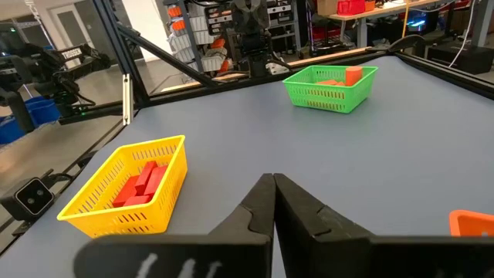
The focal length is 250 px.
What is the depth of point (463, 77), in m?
0.445
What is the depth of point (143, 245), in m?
0.034
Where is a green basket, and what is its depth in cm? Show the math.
Location: (338, 99)
Endpoints: (286, 88), (370, 90)
Size in the image = √((370 - 286)² + (90 - 88)²) = 84 px
Real size ≈ 15.8 cm
Distance = focal length · real size / size in the image = 250 · 15.8 / 84 = 47.0 cm
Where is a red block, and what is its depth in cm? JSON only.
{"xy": [129, 190], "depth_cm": 34.8}
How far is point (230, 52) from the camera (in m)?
3.252
